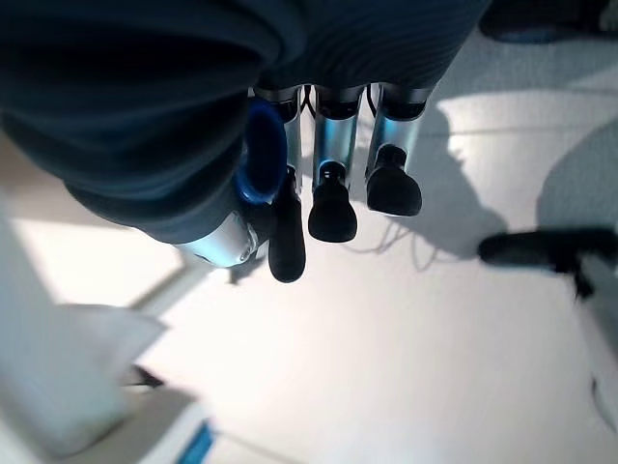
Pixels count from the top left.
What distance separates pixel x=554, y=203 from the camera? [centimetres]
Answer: 51.0 centimetres.
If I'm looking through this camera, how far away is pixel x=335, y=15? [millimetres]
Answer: The camera is 69 millimetres from pixel x=335, y=15.
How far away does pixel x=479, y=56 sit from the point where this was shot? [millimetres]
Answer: It's 450 millimetres away.
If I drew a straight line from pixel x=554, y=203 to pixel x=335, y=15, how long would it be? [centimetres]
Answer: The distance is about 61.4 centimetres.
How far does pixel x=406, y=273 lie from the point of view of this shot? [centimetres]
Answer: The depth is 65.0 centimetres.
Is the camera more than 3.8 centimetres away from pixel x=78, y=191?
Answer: Yes.
